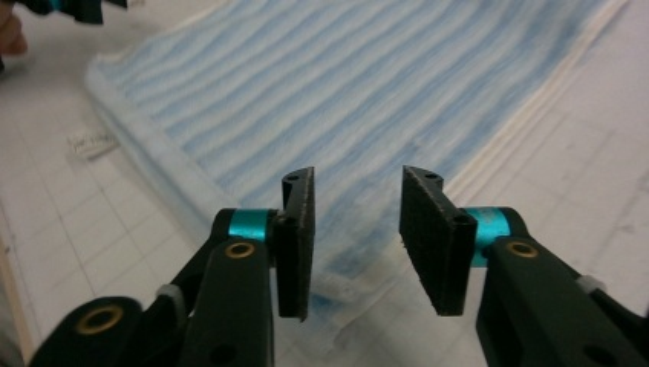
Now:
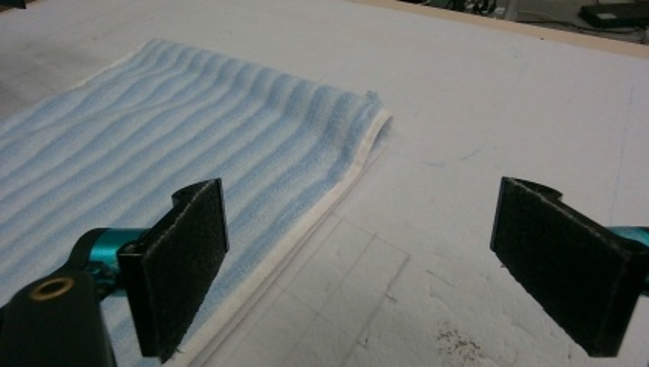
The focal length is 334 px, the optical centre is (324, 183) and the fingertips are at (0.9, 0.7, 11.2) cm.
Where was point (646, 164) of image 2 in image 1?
out of view
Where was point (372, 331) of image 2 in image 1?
[636, 218]
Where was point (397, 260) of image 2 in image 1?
[645, 155]
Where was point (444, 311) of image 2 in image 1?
out of view
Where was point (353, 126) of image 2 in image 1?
[572, 16]
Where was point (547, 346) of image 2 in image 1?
out of view
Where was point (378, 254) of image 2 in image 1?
[622, 149]
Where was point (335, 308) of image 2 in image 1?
[582, 194]
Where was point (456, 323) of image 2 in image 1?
out of view
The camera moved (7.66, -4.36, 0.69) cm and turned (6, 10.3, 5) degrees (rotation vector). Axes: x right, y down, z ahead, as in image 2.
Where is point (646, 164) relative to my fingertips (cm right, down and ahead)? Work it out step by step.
Same point in image 1: out of view, so can't triangulate
Estimated depth ≈ 18.8 cm
Right of the camera ≈ 18.3 cm
Down from the camera ≈ -1.1 cm
Offset = (right, down, depth) - fingertips = (18.3, -1.1, 18.8) - (0.9, 0.7, 11.2) = (17.4, -1.8, 7.6) cm
Would the fingertips close on that exact spot? no
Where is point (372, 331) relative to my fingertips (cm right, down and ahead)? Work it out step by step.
Same point in image 1: (636, 218)
Lens distortion: small
Without the rotation = (636, 218) rotated by (-6, -10.3, -5) degrees = (544, 225)
Disparity in x = 544 - 372 = 172 px
Pixels from centre = 544 - 324 = 220 px
Depth = (focal length × move right - pixels from centre × move ahead) / disparity = (334 × 7.66 - 220 × 0.69) / 172 = (2558.44 - 151.8) / 172 = 2406.64 / 172 = 14.0 cm
Right of the camera = (x - centre x) × depth / focal length = (372 - 324) × 14.0 / 334 = 2.0 cm
Down from the camera = (y - centre y) × depth / focal length = (331 - 183) × 14.0 / 334 = 6.2 cm
Offset = (right, down, depth) - fingertips = (2.0, 6.2, 14.0) - (0.9, 0.7, 11.2) = (1.1, 5.5, 2.8) cm
Would the fingertips close on that exact spot? no
